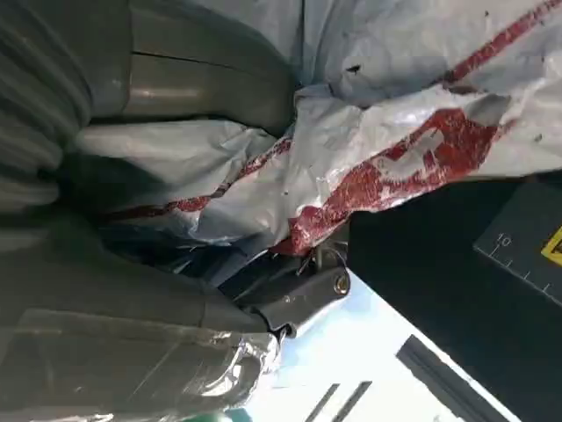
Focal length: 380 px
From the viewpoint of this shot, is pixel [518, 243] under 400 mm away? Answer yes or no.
Yes
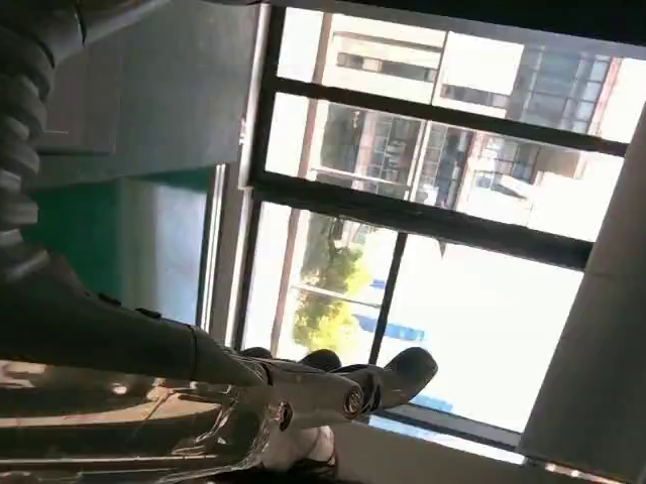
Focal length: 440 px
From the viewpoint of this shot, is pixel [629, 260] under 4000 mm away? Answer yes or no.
Yes
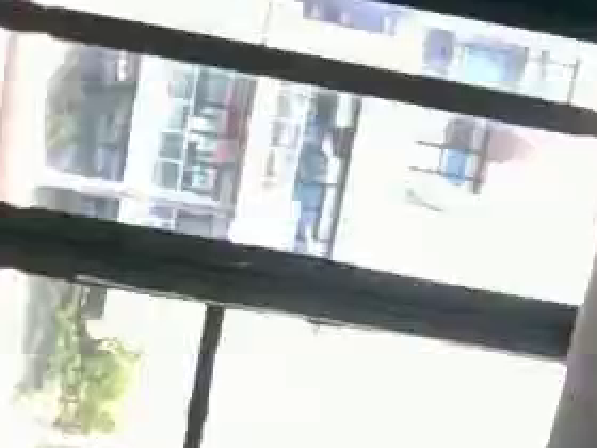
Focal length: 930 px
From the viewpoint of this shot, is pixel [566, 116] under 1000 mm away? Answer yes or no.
No
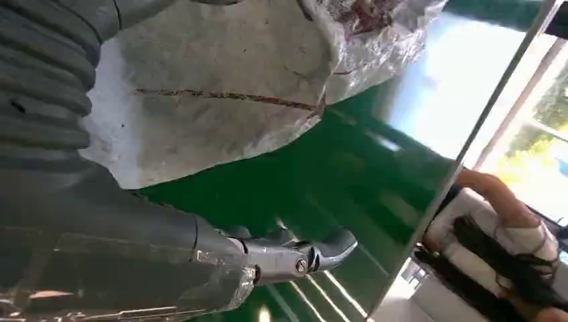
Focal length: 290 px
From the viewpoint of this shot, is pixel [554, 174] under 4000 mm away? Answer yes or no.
Yes
